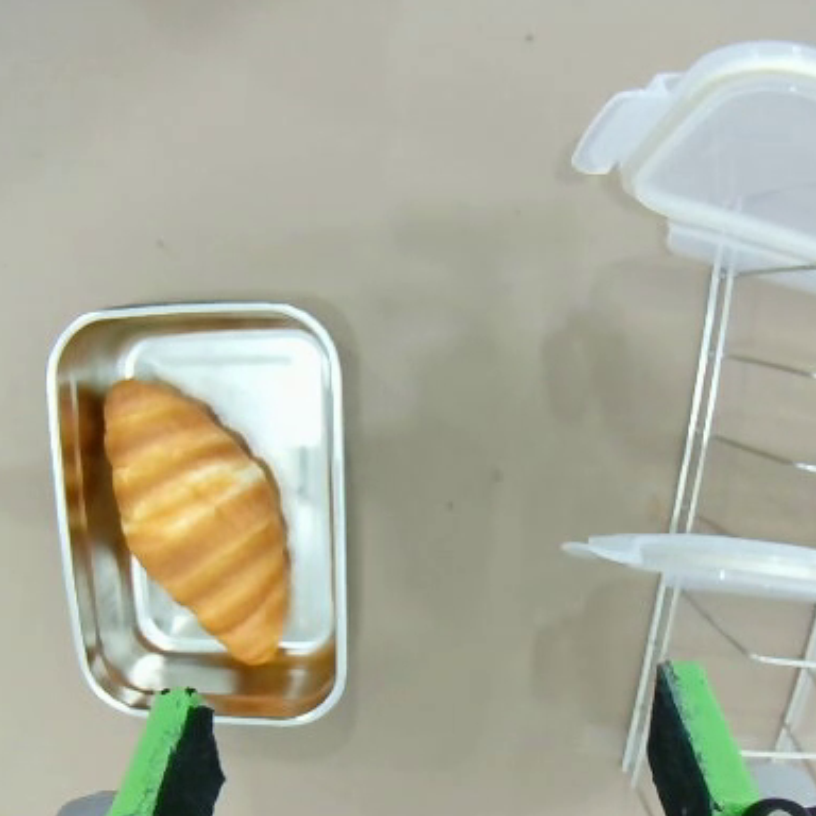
Can u tell how long the golden croissant at [198, 504] is
[cm]
Answer: It's 12.6 cm long.
What's the as-the-crow-flies distance from the lid at [785, 154] to the golden croissant at [198, 504]? [cm]
Answer: Close to 26.9 cm.
How wide should I open the fingers to get around the golden croissant at [198, 504]? [cm]
Answer: The golden croissant at [198, 504]: about 6.9 cm.
Okay, the lid at [785, 154] versus the golden croissant at [198, 504]: which one's closer to the camera?
Answer: The lid sits closer.
